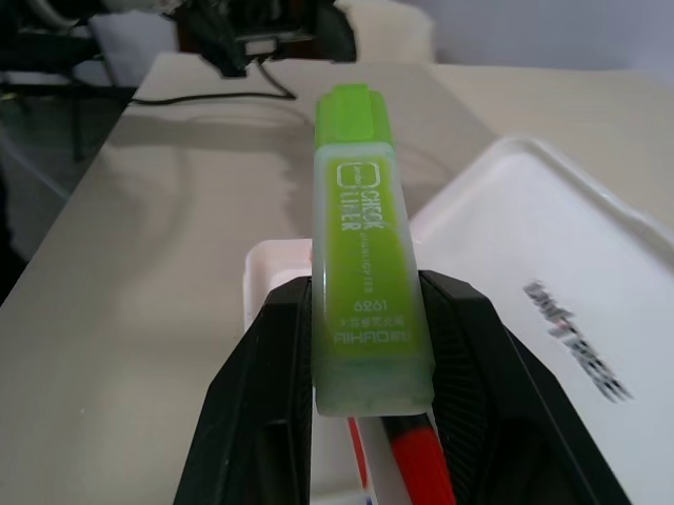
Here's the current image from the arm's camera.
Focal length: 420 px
Ranking the surface at (436,345) and the surface at (270,46) by depth, the farther comes out as the surface at (270,46).
The surface at (437,206) is farther from the camera than the surface at (563,204) by 4.8 centimeters.
The depth of the surface at (362,106) is 13.6 centimeters.
The depth at the surface at (212,178) is 33.2 centimeters.
